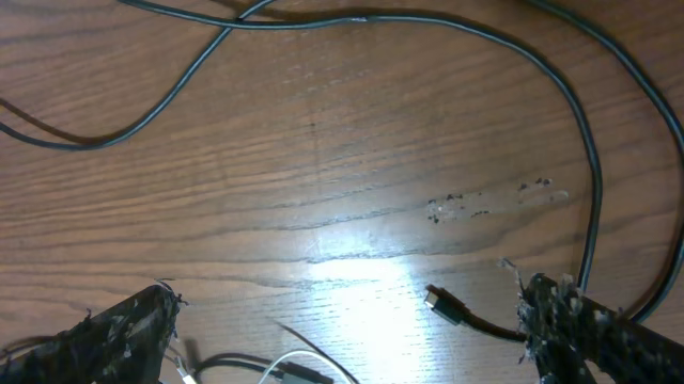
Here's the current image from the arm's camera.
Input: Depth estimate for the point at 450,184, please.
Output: 21.0 cm
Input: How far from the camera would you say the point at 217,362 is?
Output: 28.3 cm
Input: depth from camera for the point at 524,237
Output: 21.1 cm
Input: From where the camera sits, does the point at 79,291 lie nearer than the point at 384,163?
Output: no
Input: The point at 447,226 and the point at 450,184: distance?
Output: 2.8 cm
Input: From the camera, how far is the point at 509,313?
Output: 22.6 cm
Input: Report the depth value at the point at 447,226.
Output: 21.7 cm
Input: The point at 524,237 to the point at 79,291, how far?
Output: 34.6 cm
